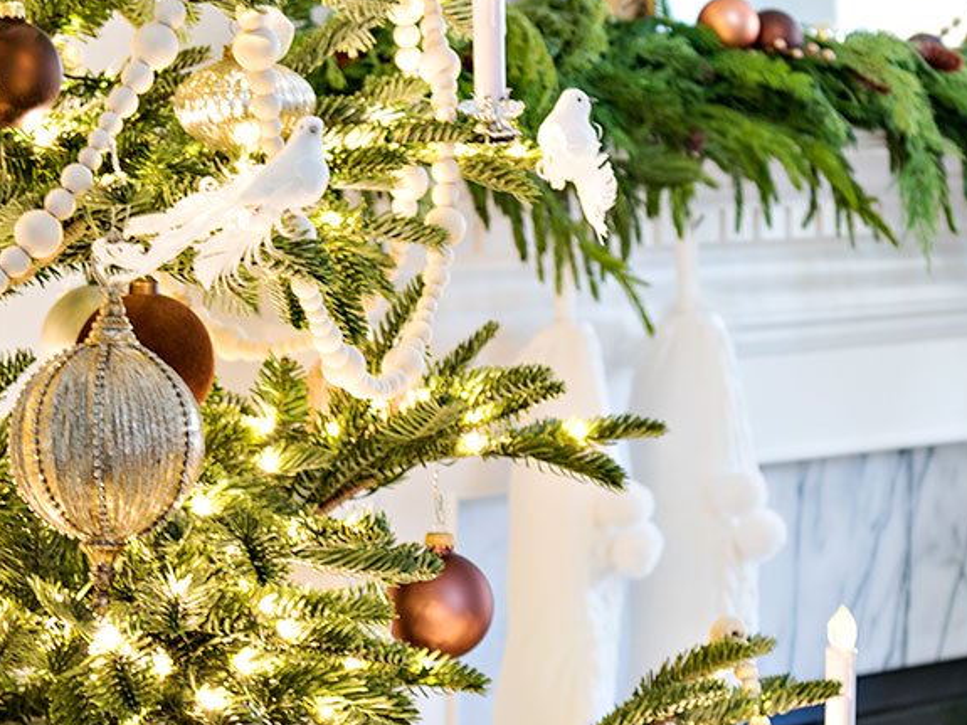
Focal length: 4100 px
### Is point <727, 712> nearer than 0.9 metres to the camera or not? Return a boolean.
false

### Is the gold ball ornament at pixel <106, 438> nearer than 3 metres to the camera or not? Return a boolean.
true

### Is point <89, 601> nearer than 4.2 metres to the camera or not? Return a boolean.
true

